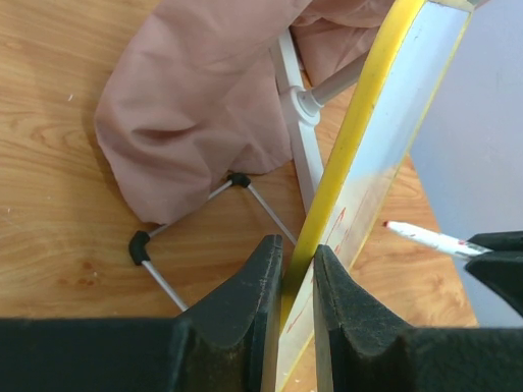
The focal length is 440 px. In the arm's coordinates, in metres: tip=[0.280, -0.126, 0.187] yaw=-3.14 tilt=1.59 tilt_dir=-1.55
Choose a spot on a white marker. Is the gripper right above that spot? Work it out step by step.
White marker: pixel (442, 242)
Spot straight below the gripper: (297, 250)
Offset right in the picture ≈ 0.101 m
Offset up in the picture ≈ 0.052 m
Picture right, in the arm's axes = (cos(yaw), sin(yaw)) = (cos(-3.14), sin(-3.14)) = (-1.000, -0.002)
Picture up, in the arm's axes = (-sin(yaw), cos(yaw)) = (0.002, -1.000)
Move = offset right × picture right + offset up × picture up = 0.101 × (-1.000, -0.002) + 0.052 × (0.002, -1.000) = (-0.101, -0.052) m
Goal = tip + move = (0.280, -0.126) + (-0.101, -0.052) = (0.179, -0.178) m
Distance to move = √((-0.101)² + (-0.052)²) = 0.114 m
Lined up (within 0.02 m)? 0.114 ≥ 0.02, so no
